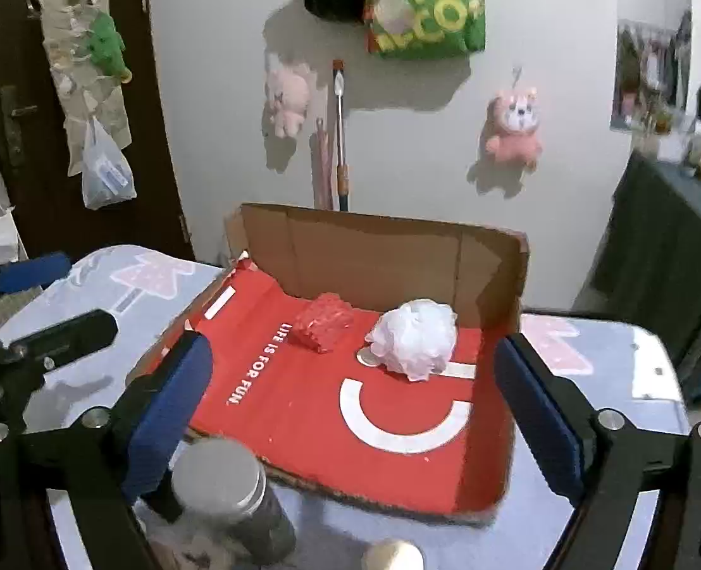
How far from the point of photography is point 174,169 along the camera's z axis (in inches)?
63.02

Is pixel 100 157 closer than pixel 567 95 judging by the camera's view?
No

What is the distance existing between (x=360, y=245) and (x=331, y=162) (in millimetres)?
949

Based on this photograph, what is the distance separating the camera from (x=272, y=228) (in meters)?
0.486

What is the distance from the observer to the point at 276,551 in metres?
0.241

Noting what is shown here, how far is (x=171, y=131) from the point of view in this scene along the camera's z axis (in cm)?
148.9

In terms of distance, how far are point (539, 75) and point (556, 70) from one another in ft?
0.194

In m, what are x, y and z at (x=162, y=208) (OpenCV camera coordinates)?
(-0.841, -0.320, 1.576)

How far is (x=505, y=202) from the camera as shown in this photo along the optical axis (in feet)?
4.051

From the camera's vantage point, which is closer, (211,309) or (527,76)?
(211,309)

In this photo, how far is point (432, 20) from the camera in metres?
0.805

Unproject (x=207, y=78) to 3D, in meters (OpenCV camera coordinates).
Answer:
(-0.566, -0.788, 1.292)

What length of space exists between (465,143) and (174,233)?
52.50 inches

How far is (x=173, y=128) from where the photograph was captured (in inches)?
58.00

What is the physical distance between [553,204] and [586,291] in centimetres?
40.5

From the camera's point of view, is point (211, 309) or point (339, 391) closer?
point (339, 391)

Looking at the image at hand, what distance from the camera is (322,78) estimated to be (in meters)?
1.172

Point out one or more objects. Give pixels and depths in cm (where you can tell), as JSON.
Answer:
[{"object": "metal lid", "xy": [226, 485], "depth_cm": 19.9}, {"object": "cream ball", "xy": [393, 567]}]
